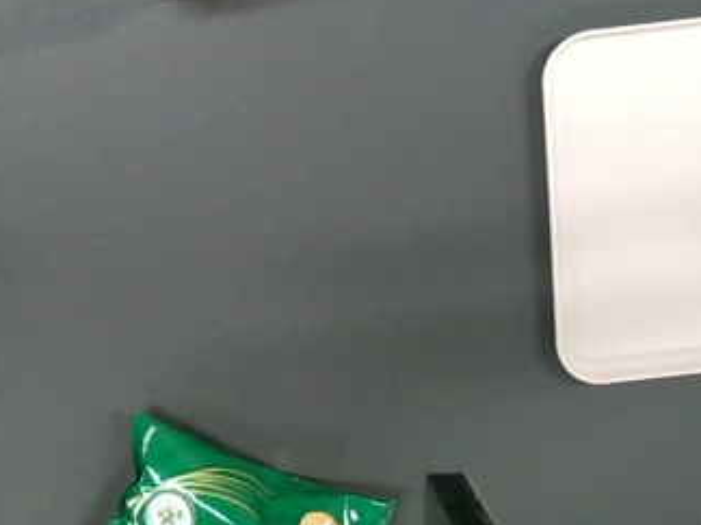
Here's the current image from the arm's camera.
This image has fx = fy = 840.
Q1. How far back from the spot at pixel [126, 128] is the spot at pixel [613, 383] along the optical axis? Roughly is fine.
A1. around 94 millimetres

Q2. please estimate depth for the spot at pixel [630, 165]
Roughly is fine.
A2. around 643 millimetres

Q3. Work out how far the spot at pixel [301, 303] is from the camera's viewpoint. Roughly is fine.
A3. around 640 millimetres

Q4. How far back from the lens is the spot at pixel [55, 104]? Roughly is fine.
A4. around 581 millimetres

